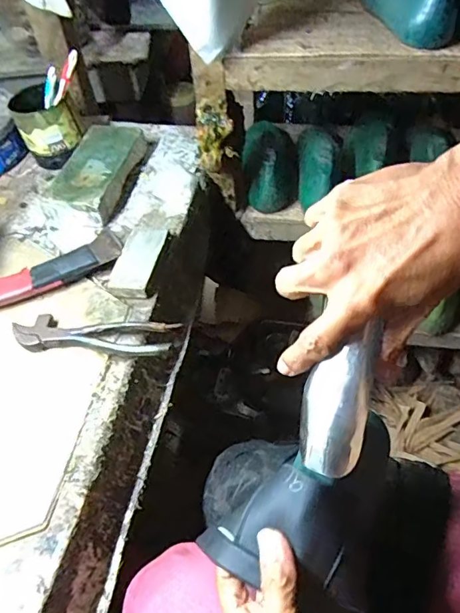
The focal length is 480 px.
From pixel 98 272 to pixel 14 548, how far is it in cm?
31.3

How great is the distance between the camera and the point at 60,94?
694 mm

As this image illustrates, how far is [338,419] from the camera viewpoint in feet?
1.065

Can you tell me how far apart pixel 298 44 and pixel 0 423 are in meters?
0.562

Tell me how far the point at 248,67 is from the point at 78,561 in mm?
573

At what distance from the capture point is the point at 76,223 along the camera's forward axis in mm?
655

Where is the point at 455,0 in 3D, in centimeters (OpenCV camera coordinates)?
(25.4, -34.5, 54.0)

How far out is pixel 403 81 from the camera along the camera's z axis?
0.582 metres

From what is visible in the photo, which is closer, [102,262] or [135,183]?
[102,262]

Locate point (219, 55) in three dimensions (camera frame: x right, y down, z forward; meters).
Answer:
(-0.013, -0.305, 0.583)

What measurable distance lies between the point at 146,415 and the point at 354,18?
0.607m

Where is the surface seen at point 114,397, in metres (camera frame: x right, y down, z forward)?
(-0.118, 0.093, 0.487)

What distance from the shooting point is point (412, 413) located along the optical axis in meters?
1.004

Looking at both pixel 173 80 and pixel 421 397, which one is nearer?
pixel 421 397

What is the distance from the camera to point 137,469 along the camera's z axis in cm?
49.7

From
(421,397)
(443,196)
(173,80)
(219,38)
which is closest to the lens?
(443,196)

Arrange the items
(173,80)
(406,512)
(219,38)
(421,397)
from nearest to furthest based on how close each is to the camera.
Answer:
(406,512) → (219,38) → (421,397) → (173,80)

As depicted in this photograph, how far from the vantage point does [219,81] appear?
2.031 feet

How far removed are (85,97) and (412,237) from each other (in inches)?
28.03

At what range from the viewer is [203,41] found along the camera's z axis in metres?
0.570

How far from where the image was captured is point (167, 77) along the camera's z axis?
1.324 meters

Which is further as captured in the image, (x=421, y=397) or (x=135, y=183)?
(x=421, y=397)

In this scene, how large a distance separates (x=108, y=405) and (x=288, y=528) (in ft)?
0.729
